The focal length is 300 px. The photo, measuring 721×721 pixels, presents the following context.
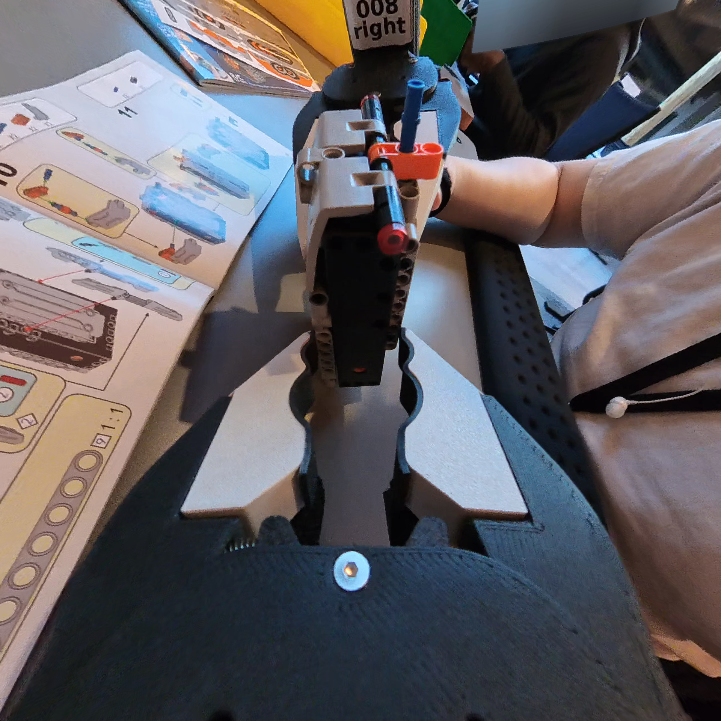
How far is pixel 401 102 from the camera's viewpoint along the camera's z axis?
181 mm

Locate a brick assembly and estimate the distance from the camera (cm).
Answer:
(351,273), 9.6 cm

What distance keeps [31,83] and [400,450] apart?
0.912 feet

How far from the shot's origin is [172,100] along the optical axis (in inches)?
8.70

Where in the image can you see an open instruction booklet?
(97, 234)

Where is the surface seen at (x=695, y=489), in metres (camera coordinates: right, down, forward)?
(0.226, 0.087, 0.204)

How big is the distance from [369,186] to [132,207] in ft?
0.475

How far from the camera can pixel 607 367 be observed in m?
0.273

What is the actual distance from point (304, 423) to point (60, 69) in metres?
0.275

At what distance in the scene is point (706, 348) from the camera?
21.7 centimetres

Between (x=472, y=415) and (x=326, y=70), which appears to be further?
(x=326, y=70)

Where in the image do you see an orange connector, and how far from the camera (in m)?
(407, 158), 0.093 m

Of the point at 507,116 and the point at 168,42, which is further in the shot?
the point at 507,116

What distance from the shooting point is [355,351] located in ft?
0.438

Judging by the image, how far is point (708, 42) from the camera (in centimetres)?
414.2

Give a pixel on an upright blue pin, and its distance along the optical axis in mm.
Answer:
[411,113], 86 mm

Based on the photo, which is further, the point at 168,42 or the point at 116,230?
the point at 168,42

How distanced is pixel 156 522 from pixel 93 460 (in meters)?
0.066

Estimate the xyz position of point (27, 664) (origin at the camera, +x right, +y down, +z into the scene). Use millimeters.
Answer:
(-92, 84, 84)

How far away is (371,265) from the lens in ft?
0.308

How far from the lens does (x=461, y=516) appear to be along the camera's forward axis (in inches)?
2.46
